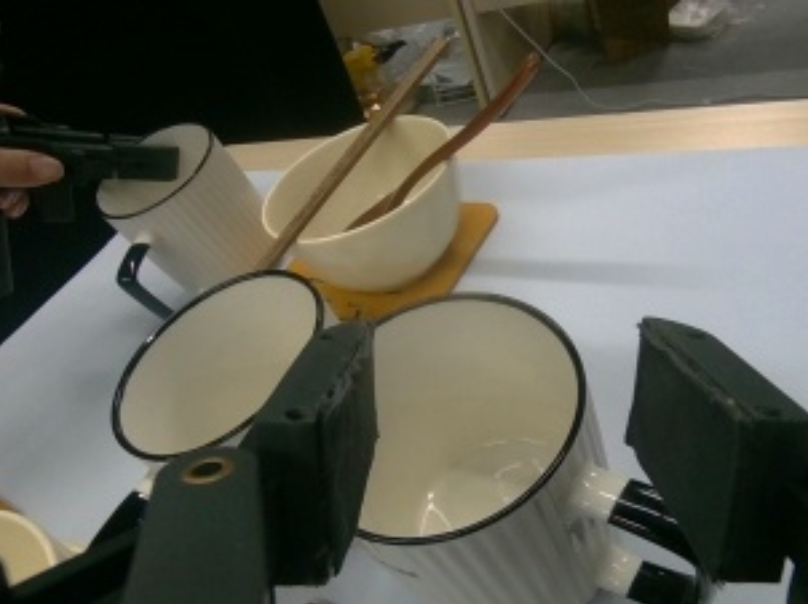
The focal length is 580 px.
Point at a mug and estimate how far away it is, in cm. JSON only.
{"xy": [188, 223], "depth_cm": 35.8}
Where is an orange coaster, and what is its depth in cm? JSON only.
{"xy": [461, 255], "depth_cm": 36.0}
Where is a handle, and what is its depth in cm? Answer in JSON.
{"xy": [135, 255], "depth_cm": 36.3}
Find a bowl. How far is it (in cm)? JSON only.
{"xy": [373, 257], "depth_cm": 31.1}
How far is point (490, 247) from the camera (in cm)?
36.4
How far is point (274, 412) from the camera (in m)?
0.073
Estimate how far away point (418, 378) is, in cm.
21.9
